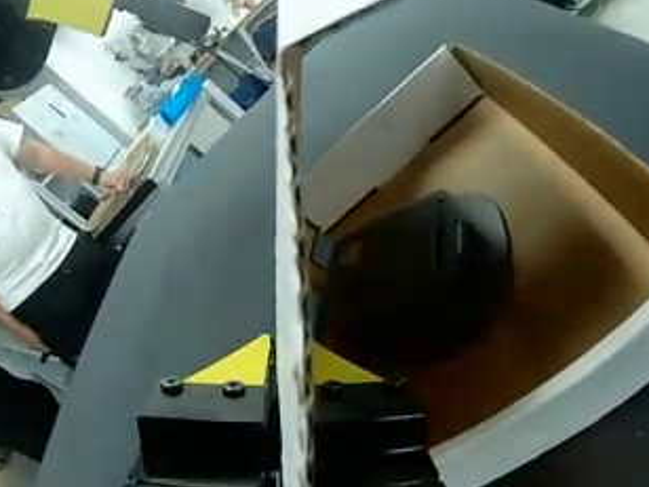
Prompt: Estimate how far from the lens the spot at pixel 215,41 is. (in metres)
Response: 3.99m.

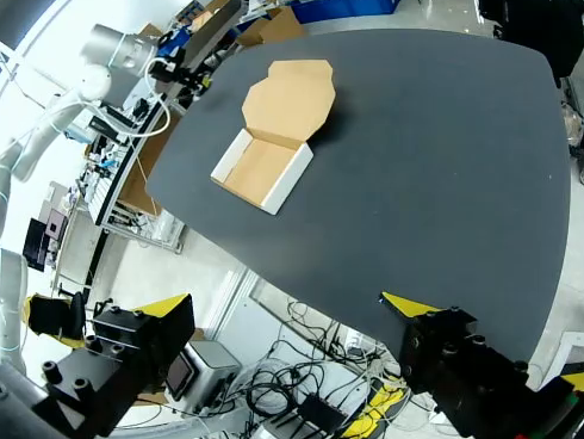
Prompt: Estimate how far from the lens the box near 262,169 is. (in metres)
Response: 0.54m.

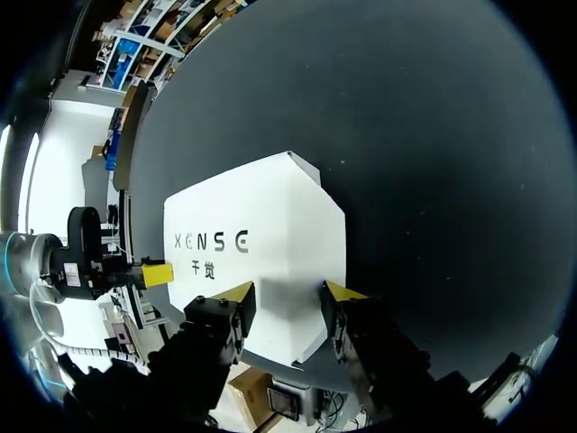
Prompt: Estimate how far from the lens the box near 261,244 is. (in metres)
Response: 0.11m.

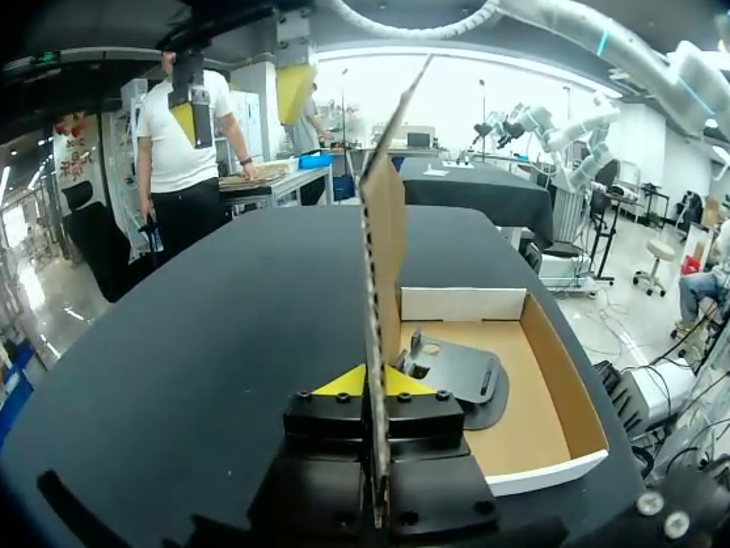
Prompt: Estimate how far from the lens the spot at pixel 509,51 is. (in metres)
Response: 2.73m.

